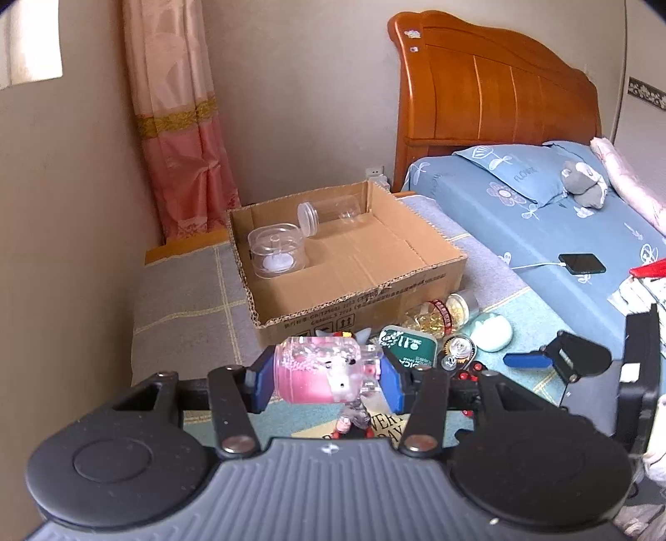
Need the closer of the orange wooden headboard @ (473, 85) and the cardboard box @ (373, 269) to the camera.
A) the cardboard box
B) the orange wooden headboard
A)
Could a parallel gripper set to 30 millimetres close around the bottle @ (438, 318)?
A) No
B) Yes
A)
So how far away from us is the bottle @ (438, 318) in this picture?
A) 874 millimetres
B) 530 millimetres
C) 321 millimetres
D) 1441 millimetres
C)
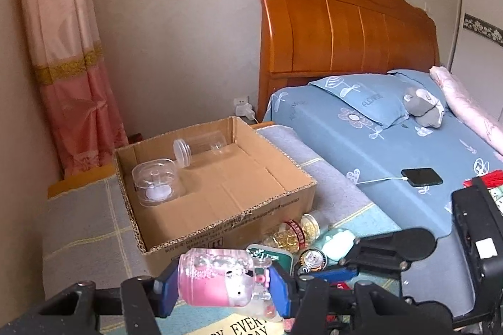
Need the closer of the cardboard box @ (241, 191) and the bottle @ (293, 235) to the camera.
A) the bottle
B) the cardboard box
A)
